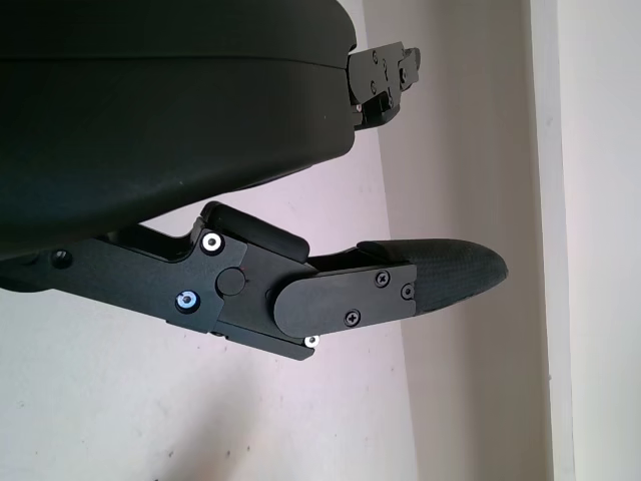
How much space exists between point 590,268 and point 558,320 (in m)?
0.075

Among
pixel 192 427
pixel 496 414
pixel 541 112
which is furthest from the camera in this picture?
pixel 496 414

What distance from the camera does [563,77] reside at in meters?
0.435

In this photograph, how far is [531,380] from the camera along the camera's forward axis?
21.77 inches

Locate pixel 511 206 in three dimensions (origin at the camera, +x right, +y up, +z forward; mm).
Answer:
(243, 39, 499)

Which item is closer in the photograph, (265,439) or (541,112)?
(265,439)

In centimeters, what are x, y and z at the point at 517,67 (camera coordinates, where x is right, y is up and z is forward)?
(23.0, 19.8, 45.6)

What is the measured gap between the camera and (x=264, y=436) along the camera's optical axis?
0.295 metres

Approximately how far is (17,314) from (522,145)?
0.505m

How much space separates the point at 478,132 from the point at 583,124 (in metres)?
0.113

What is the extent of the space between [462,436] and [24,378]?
63.4 cm

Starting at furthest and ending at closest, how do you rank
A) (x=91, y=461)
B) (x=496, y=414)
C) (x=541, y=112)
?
(x=496, y=414), (x=541, y=112), (x=91, y=461)

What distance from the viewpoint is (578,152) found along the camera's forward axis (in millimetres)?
455

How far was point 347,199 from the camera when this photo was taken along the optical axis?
0.440m

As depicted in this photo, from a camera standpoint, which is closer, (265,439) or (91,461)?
(91,461)

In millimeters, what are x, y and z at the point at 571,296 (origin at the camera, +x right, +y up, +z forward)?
(317, -74, 493)

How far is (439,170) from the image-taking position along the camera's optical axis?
52.2cm

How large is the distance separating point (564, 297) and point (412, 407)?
0.973 feet

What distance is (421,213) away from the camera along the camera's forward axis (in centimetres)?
54.6

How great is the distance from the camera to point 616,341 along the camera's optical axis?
0.488m

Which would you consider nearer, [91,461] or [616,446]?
[91,461]

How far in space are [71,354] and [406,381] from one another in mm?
552

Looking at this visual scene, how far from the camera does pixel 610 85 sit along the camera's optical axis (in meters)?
0.433
